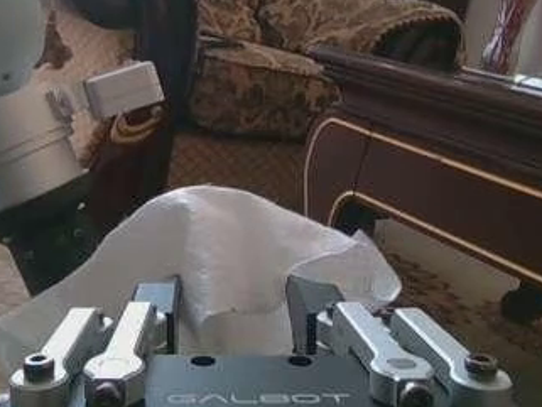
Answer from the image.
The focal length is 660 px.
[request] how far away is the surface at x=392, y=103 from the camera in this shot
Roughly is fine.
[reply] ~0.9 meters
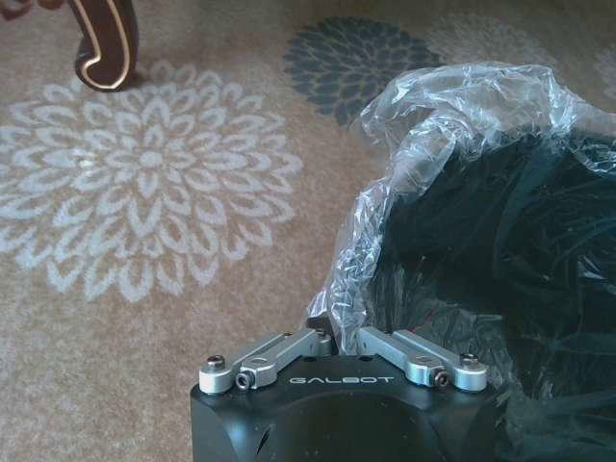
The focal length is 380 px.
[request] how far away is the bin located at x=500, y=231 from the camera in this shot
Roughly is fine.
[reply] ~0.2 meters
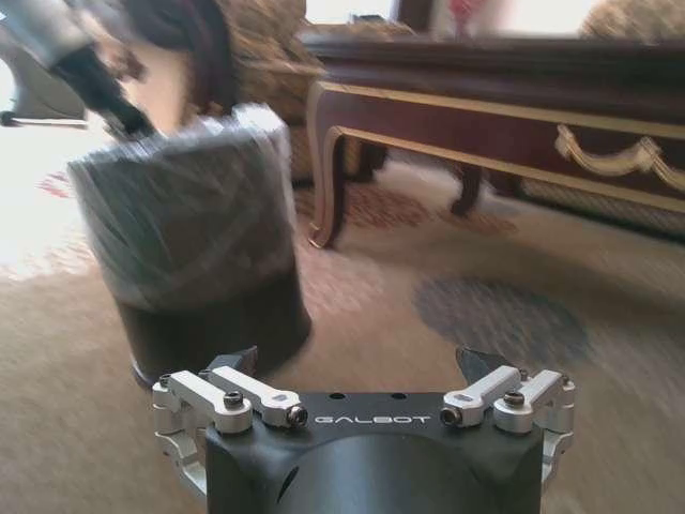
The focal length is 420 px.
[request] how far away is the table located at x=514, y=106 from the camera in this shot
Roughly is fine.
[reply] ~0.7 meters
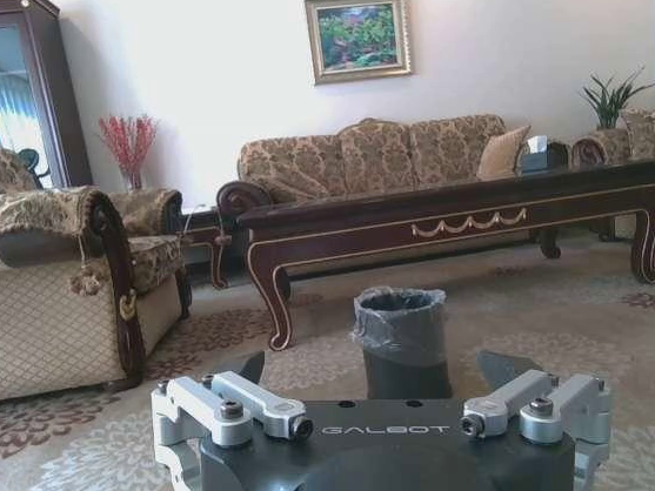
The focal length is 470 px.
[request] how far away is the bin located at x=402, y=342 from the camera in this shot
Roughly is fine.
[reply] ~1.1 meters
